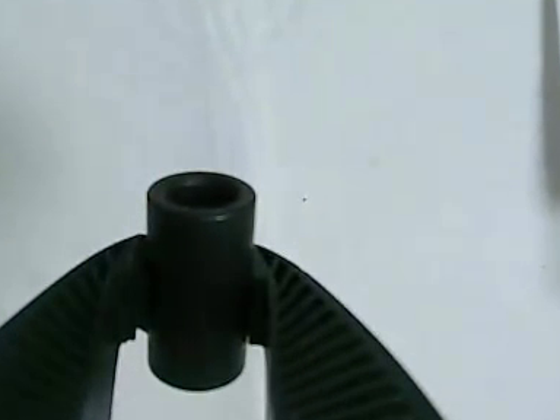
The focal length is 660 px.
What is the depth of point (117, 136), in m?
0.211
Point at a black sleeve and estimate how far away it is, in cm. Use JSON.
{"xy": [201, 254], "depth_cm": 12.0}
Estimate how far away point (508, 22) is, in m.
0.230
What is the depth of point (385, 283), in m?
0.222
